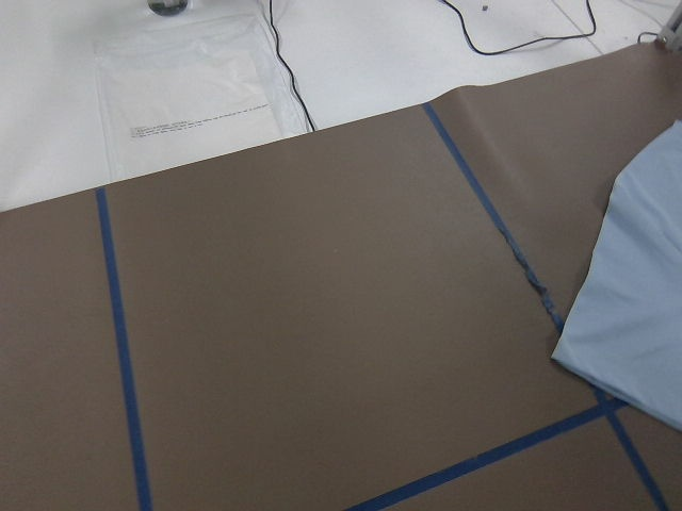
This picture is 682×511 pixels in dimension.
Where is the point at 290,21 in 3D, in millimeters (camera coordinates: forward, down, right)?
(861, -412, -89)

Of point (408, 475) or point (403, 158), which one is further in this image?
point (403, 158)

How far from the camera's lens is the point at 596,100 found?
2.113ft

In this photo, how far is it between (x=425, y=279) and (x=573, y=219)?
0.189 m

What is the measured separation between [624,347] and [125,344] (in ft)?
1.568

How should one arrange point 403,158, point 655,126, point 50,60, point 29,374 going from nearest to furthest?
point 29,374 → point 403,158 → point 655,126 → point 50,60

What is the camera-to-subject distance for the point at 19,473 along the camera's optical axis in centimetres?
40.7

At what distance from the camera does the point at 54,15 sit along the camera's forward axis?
85.3 centimetres

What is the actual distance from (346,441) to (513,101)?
0.468 meters

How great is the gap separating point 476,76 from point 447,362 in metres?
0.543

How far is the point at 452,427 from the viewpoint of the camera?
0.438m

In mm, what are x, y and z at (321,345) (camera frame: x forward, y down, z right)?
(470, 83, -19)

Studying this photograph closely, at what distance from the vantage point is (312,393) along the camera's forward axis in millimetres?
449

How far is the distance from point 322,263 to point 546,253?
239 mm

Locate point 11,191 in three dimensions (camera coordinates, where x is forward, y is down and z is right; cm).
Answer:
(67.1, -9.2, -44.9)

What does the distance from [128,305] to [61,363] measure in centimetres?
7.7

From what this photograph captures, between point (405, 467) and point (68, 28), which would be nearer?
point (405, 467)

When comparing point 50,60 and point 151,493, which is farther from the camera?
point 50,60

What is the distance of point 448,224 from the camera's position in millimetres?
543

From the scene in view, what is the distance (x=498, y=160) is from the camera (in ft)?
1.930

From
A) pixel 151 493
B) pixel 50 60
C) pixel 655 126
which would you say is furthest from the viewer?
pixel 50 60

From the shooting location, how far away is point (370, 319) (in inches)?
19.09

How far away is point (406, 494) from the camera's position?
41.1 centimetres
